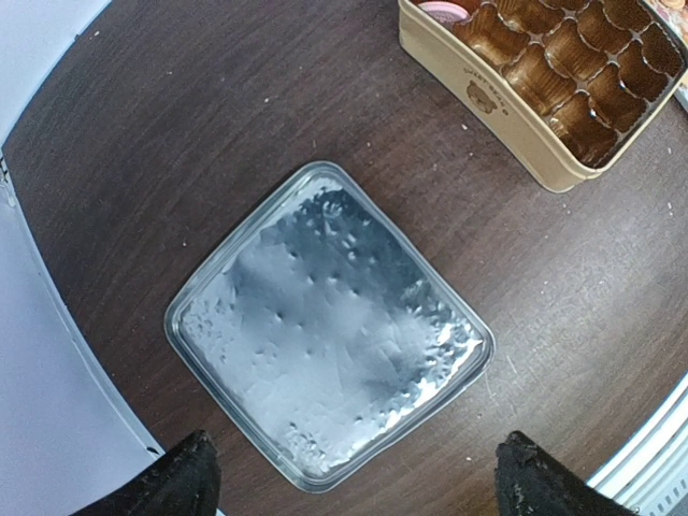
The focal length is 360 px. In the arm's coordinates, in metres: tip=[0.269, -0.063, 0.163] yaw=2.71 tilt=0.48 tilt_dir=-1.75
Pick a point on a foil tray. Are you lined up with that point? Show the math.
Foil tray: pixel (316, 325)
Going straight down, the gripper lands at: (385, 354)
Gap right in the image ≈ -0.049 m
Gap up in the image ≈ 0.019 m
Image right, in the arm's axes = (cos(yaw), sin(yaw)) = (cos(2.71), sin(2.71)) = (-0.908, 0.418)
Image up, in the arm's axes = (-sin(yaw), cos(yaw)) = (-0.418, -0.908)
Move = gap right × image right + gap up × image up = -0.049 × (-0.908, 0.418) + 0.019 × (-0.418, -0.908) = (0.037, -0.038) m
Target = tip + move = (0.269, -0.063) + (0.037, -0.038) = (0.306, -0.101) m
Length of the move = √(0.037² + (-0.038)²) = 0.053 m
Lined up (within 0.02 m)? 0.053 ≥ 0.02, so no
